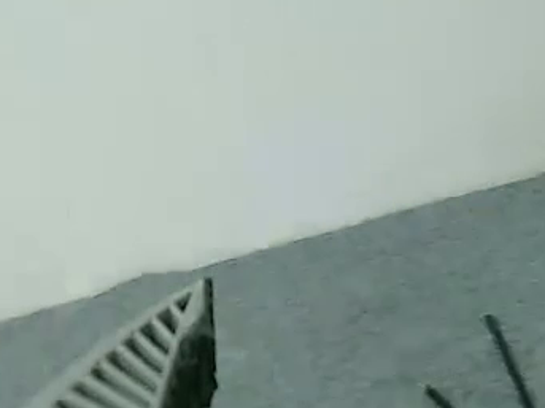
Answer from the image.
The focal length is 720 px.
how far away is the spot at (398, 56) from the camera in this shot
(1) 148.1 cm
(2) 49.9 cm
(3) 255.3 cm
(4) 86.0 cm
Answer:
2
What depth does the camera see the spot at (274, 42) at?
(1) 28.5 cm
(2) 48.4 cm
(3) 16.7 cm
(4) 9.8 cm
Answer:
2
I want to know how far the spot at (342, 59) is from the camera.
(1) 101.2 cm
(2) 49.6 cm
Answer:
2
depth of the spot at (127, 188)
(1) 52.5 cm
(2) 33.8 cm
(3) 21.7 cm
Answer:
1
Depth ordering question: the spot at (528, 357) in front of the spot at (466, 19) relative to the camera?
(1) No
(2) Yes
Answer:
2
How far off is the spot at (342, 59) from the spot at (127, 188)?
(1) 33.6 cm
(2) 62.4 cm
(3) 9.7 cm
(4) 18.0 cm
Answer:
4
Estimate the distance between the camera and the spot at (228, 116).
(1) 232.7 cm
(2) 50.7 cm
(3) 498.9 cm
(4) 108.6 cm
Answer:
2
